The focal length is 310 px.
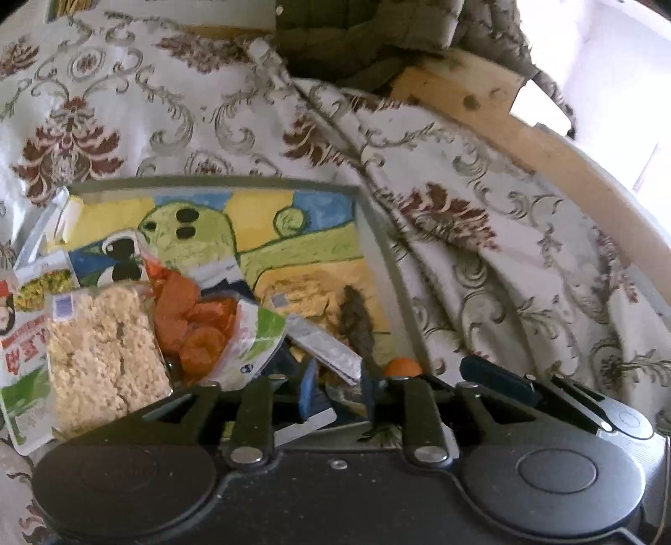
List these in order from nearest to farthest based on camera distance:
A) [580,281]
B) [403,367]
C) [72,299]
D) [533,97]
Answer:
[72,299], [403,367], [580,281], [533,97]

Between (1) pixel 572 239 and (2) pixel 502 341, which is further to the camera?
(1) pixel 572 239

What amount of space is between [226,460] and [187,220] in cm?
28.5

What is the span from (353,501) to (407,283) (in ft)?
0.86

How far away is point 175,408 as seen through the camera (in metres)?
0.08

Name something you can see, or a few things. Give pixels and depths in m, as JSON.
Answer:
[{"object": "small orange fruit", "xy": [403, 367], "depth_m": 0.217}, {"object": "silver-edged packet", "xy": [327, 348], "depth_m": 0.208}, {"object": "patterned bedspread", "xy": [524, 260], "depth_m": 0.276}]

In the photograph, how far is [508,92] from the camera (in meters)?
0.37

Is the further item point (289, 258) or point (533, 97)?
point (533, 97)

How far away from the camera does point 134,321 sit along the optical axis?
0.16 m

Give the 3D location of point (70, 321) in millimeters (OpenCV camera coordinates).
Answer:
(-163, 19, 137)

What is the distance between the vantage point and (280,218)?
0.32 metres

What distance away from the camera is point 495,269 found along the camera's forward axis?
10.45 inches

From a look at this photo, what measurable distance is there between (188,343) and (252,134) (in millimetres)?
337

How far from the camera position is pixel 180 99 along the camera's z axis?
33.8 cm

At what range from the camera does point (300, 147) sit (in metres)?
0.42

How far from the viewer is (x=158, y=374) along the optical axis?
15.3cm

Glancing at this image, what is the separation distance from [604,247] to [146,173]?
546 millimetres

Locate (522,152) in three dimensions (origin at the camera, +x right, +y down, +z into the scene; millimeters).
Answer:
(260, -196, 361)
